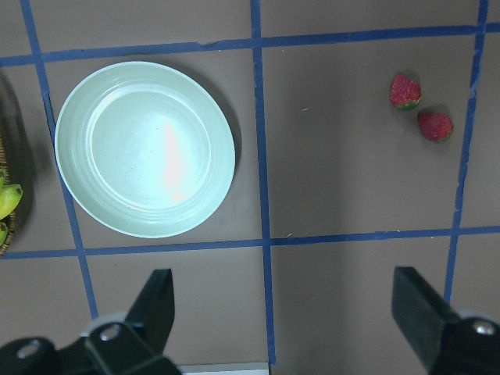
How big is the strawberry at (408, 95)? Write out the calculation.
Actual size ≈ 3.4 cm
Opposite edges: (390, 86), (420, 101)
Size in the image = √((420 − 390)² + (101 − 86)²) = 34 px
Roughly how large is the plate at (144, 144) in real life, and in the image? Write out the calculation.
Actual size ≈ 19.8 cm
Opposite edges: (79, 84), (210, 215)
Size in the image = √((210 − 79)² + (215 − 84)²) = 185 px
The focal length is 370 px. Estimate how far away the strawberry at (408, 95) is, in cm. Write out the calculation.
Distance = focal length × actual size ÷ size in the image = 370 × 3.4 ÷ 34 = 37.0 cm
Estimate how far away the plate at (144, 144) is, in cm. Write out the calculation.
Distance = focal length × actual size ÷ size in the image = 370 × 19.8 ÷ 185 = 39.6 cm
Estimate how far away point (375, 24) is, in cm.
38.6
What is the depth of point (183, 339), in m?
0.515
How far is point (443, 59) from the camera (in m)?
0.397
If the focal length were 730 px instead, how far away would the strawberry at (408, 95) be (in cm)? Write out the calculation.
Distance = focal length × actual size ÷ size in the image = 730 × 3.4 ÷ 34 = 73.0 cm
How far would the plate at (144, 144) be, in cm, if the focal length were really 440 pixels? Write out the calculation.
Distance = focal length × actual size ÷ size in the image = 440 × 19.8 ÷ 185 = 47.1 cm
